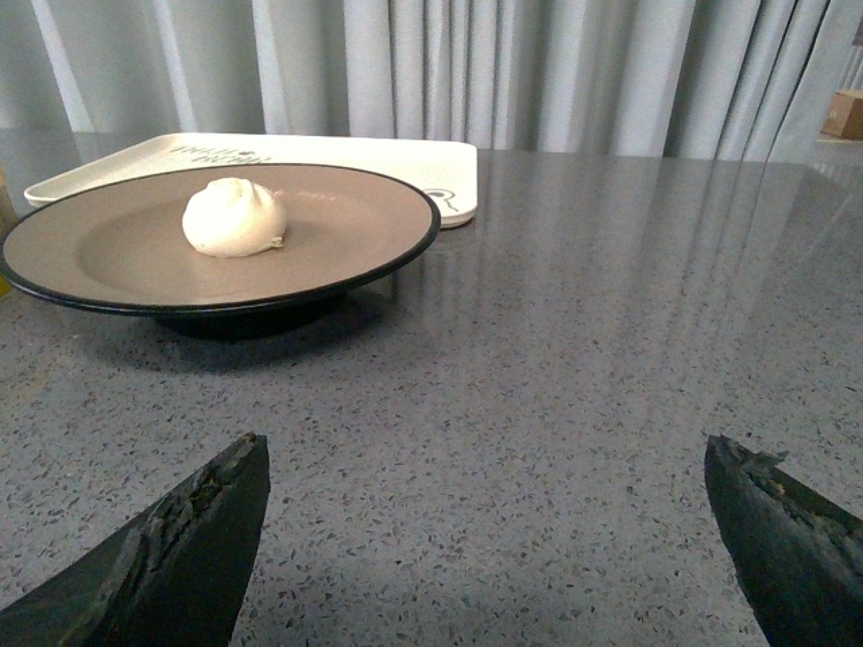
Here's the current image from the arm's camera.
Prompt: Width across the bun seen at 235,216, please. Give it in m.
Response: 0.057 m wide.

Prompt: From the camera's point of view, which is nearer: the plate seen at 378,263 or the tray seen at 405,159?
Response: the plate

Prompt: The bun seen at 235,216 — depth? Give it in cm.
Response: Somewhere near 28.9 cm.

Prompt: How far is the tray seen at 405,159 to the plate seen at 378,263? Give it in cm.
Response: Best guess: 38.9 cm.

